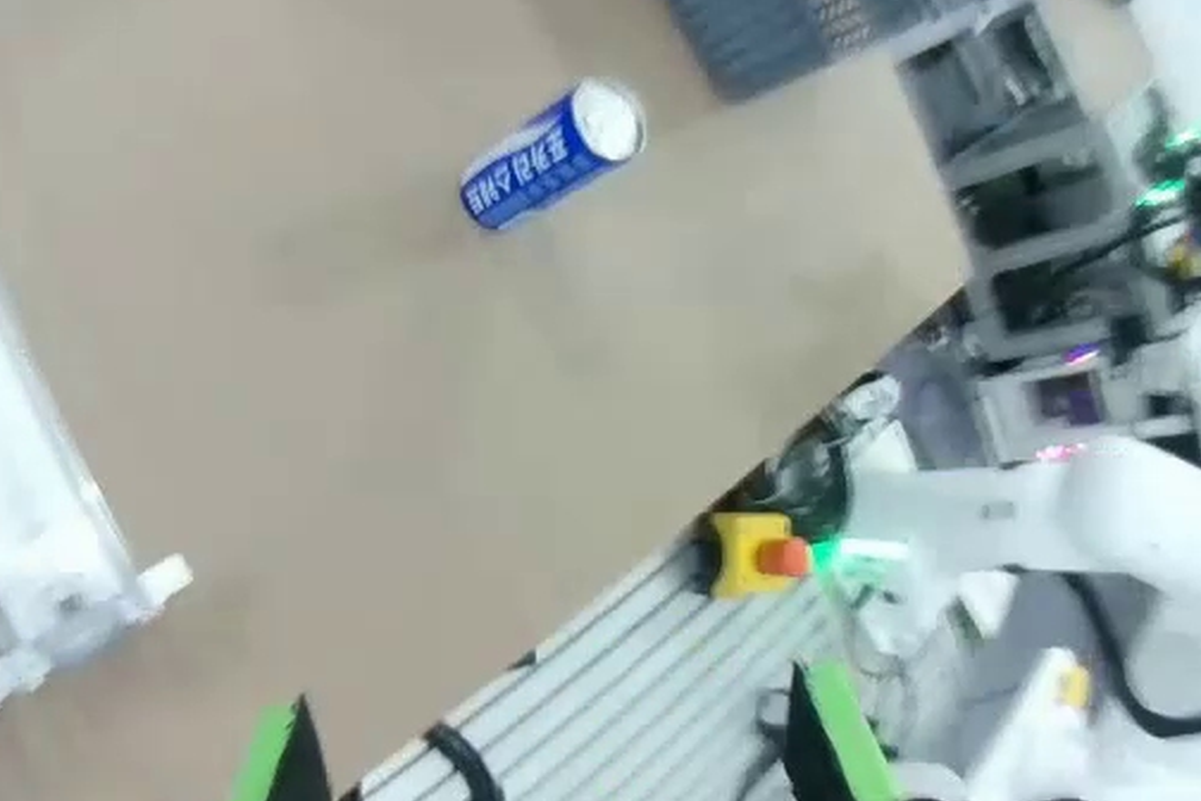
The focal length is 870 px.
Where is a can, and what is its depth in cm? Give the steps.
Location: (556, 153)
Edges: (527, 119), (573, 189)
Apparent size = sqrt((573 - 527)^2 + (189 - 119)^2) = 84 px
Physical size: about 4.9 cm
Depth = focal length * physical size / apparent size = 870 * 4.9 / 84 = 50.8 cm
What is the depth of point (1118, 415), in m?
2.364
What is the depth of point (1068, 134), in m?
1.934
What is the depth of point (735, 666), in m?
0.833
